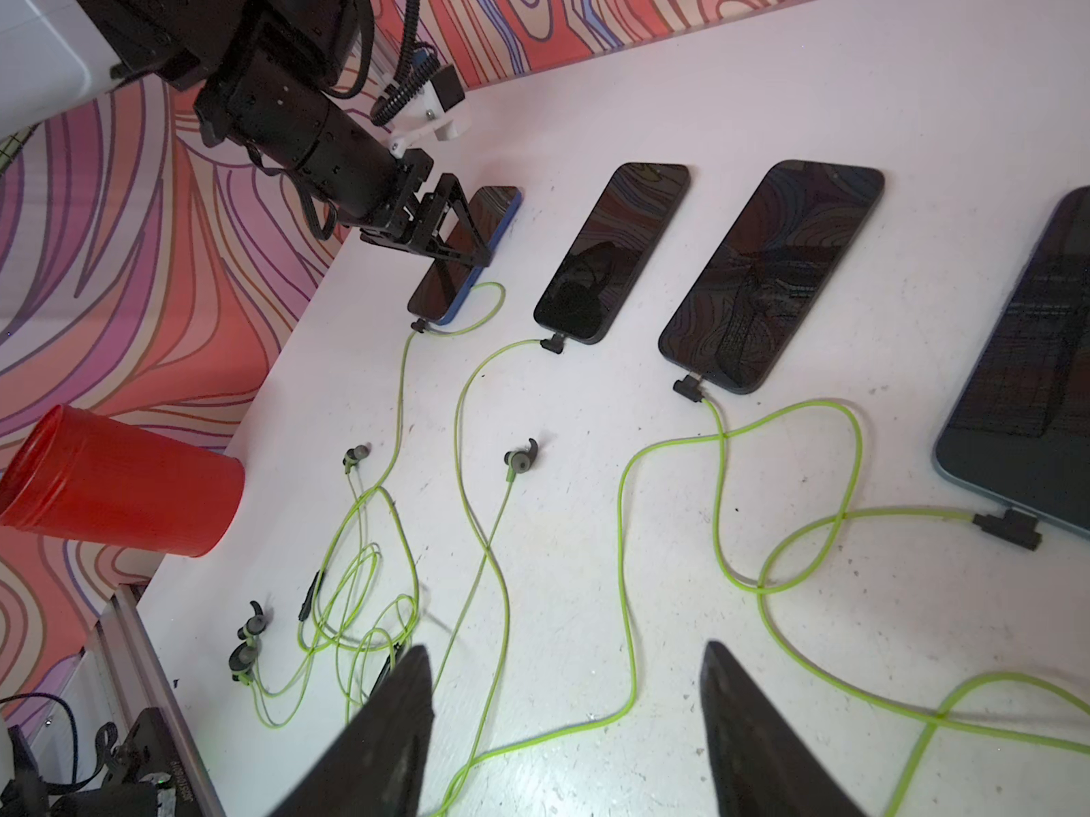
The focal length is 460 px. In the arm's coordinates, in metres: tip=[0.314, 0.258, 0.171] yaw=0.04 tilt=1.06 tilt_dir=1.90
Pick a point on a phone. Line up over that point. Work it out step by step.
Phone: pixel (742, 310)
Going straight down, the gripper lands at: (725, 684)
Error right in the picture ≈ 0.044 m
Error up in the picture ≈ 0.188 m
Picture right, in the arm's axes = (cos(yaw), sin(yaw)) = (cos(0.04), sin(0.04)) = (0.999, 0.040)
Picture up, in the arm's axes = (-sin(yaw), cos(yaw)) = (-0.040, 0.999)
Move = error right · picture right + error up · picture up = 0.044 · (0.999, 0.040) + 0.188 · (-0.040, 0.999) = (0.036, 0.190) m
Target = tip + move = (0.314, 0.258) + (0.036, 0.190) = (0.350, 0.448) m
Length of the move = √(0.036² + 0.190²) = 0.193 m
Lined up before moving (within 0.02 m)? 0.193 ≥ 0.02, so no
